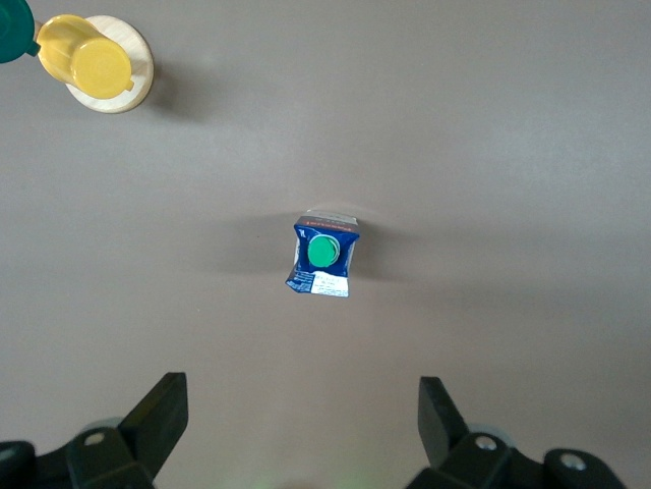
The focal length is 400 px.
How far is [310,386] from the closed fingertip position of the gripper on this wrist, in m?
0.518

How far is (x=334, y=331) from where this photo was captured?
2.087ft

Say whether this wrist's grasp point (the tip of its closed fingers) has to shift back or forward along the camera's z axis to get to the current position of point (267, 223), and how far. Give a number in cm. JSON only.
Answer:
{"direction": "forward", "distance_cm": 44.4}

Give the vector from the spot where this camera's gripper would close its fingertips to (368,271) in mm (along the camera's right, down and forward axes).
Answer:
(73, -27, 453)

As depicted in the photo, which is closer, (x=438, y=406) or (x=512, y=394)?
(x=438, y=406)

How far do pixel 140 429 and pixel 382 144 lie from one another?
0.530 m

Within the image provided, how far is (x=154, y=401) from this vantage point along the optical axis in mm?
126

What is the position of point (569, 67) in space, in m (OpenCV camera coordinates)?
(0.343, -0.258, 0.558)

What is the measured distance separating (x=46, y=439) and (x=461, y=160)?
0.839 meters

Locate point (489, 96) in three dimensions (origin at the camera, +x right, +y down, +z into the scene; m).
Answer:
(0.233, -0.221, 0.567)

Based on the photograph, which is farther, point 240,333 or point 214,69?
point 240,333

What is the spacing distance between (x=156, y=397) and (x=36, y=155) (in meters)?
0.643

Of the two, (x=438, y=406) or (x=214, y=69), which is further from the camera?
(x=214, y=69)

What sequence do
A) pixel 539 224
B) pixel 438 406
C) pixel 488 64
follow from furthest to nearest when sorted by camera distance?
pixel 539 224, pixel 488 64, pixel 438 406

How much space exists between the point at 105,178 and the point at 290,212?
290mm

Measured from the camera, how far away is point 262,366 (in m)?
0.650

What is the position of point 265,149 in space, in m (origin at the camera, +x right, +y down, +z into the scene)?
(-0.094, -0.149, 0.588)

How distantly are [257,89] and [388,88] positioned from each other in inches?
7.46

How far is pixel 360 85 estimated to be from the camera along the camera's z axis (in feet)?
1.868

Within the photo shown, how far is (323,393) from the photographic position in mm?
656

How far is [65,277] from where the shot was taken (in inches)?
24.88

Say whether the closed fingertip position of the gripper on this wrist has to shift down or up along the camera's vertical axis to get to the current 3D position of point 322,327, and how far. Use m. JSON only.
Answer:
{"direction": "down", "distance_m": 0.064}

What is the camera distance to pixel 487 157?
0.582 metres

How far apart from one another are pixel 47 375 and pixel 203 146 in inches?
18.70

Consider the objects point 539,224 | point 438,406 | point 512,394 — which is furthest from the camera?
point 512,394

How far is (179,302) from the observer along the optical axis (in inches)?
24.98

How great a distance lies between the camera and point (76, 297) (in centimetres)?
63.8
